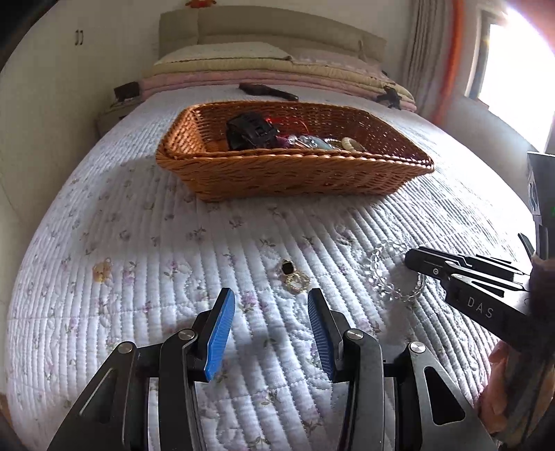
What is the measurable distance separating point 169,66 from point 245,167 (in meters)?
1.052

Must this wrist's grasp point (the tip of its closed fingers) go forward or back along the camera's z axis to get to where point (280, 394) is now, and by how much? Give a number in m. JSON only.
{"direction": "back", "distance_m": 0.035}

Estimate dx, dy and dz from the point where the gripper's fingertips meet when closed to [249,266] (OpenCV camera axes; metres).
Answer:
(-0.016, -0.014, 0.022)

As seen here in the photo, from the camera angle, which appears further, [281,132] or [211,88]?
[211,88]

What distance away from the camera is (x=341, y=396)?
3.72 inches

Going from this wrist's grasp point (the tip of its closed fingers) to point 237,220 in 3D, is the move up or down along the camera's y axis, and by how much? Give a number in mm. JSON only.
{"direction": "up", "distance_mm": 49}

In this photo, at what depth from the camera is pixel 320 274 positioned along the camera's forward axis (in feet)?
0.502

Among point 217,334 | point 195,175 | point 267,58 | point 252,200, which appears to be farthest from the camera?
point 267,58

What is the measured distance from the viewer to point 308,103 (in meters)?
0.273

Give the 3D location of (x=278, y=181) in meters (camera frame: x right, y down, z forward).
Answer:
(0.005, -0.049, 0.184)

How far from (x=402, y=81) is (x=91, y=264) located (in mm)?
2674

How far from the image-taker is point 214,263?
0.151m

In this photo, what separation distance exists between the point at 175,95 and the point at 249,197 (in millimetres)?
739

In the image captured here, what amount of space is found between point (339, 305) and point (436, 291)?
0.103 meters

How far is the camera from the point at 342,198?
0.218m

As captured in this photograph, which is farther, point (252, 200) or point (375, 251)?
point (252, 200)

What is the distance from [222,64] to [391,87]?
3.494 ft

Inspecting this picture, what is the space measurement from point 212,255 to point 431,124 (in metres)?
1.594

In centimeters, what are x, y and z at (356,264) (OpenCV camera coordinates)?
(6.8, 2.2, 16.3)

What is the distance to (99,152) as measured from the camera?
0.930ft

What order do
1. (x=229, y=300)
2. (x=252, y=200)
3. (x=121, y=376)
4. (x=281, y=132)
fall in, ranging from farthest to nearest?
(x=281, y=132) > (x=252, y=200) > (x=229, y=300) > (x=121, y=376)

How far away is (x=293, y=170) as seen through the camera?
164 millimetres

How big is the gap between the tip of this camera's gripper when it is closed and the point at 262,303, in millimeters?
11

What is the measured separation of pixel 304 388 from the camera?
3.87 inches

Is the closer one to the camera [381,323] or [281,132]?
[381,323]

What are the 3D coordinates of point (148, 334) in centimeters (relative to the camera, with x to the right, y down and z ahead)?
(-7.8, 6.2, 10.9)

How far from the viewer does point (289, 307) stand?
13.4 centimetres
